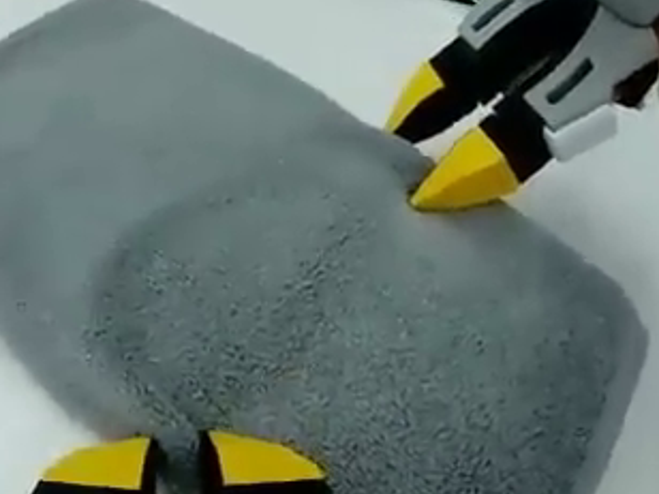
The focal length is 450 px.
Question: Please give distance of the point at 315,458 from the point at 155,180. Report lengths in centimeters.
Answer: That's roughly 11.3 cm.

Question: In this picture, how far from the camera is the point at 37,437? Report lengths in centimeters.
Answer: 10.7 cm from the camera.

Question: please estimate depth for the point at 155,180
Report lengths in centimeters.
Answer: About 16.0 cm from the camera.

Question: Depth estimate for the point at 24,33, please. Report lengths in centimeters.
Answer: Its depth is about 20.2 cm.

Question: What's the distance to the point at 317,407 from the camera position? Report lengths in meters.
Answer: Looks like 0.126 m.

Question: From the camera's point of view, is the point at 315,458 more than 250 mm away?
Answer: Nope

